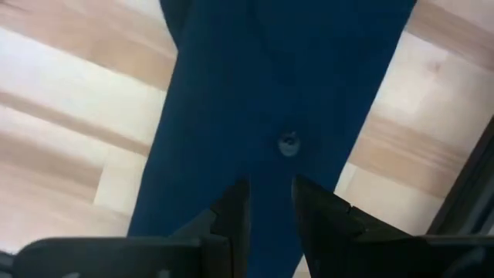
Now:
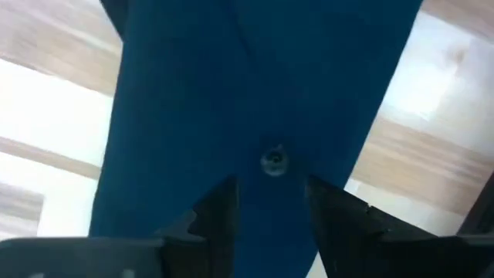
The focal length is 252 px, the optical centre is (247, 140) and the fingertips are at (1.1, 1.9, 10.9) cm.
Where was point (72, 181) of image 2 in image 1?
[126, 156]
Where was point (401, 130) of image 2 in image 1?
[392, 126]
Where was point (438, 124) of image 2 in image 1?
[420, 121]
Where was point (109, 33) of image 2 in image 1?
[167, 42]
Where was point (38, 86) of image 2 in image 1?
[108, 81]
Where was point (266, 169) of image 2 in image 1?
[282, 150]
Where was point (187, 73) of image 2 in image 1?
[224, 75]
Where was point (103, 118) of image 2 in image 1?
[156, 107]
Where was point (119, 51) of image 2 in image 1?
[173, 57]
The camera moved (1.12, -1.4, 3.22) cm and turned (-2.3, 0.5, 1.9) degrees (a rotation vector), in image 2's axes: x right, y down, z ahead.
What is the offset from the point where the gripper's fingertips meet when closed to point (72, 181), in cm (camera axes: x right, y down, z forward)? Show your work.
Same point in image 1: (126, 156)
Lens distortion: small
With the camera's turn undone = (126, 156) rotated by (2.3, -0.5, -1.9) degrees = (124, 150)
Shift in x = 124 - 72 = 52 px
Pixels from centre = 124 - 247 = -123 px
Depth = (focal length * move right - pixels from centre * move ahead) / shift = (252 * 1.12 - (-123) * 3.22) / 52 = (282.24 - (-396.06)) / 52 = 678.3 / 52 = 13.0 cm
Right of the camera ~ -9.2 cm
Down from the camera ~ 2.1 cm
From the fingertips = (right, down, depth) - fingertips = (-9.2, 2.1, 13.0) - (1.1, 1.9, 10.9) = (-10.3, 0.2, 2.1) cm
Between the fingers? no
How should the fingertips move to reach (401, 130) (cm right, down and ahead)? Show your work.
Same point in image 1: (392, 126)
Lens distortion: small
With the camera's turn undone = (392, 126) rotated by (2.3, -0.5, -1.9) degrees = (389, 111)
Shift in y = 111 - 130 = -19 px
Pixels from centre = 111 - 140 = -29 px
Depth = (focal length * move down - pixels from centre * move ahead) / shift = (252 * (-1.4) - (-29) * 3.22) / (-19) = (-352.8 - (-93.38)) / (-19) = -259.42 / (-19) = 13.7 cm
Right of the camera = (x - centre x) * depth / focal length = (401 - 247) * 13.7 / 252 = 8.4 cm
Down from the camera = (y - centre y) * depth / focal length = (130 - 140) * 13.7 / 252 = -0.5 cm
From the fingertips = (right, down, depth) - fingertips = (8.4, -0.5, 13.7) - (1.1, 1.9, 10.9) = (7.3, -2.4, 2.8) cm
Between the fingers? no
